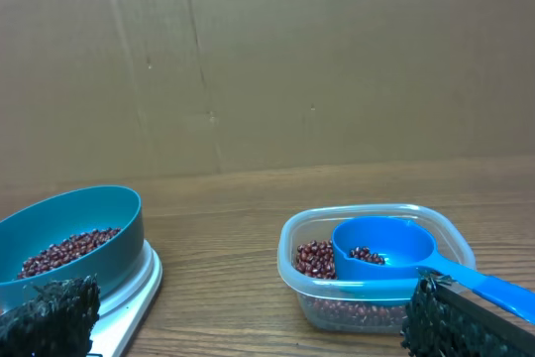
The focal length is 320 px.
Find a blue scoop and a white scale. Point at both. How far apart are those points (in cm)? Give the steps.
Blue scoop: at (392, 236), depth ≈ 32.0 cm
White scale: at (126, 302), depth ≈ 32.4 cm
Gap across the image ≈ 27.6 cm
Depth gap = 32.4 - 32.0 = 0.4 cm
Total distance = √(gap across the image² + depth gap²) = √(27.6² + 0.4²) = 27.6 cm
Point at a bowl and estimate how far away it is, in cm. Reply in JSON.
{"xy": [97, 207], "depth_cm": 40.1}
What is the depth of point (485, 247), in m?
0.361
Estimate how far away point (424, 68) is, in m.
0.533
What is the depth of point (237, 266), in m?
0.389
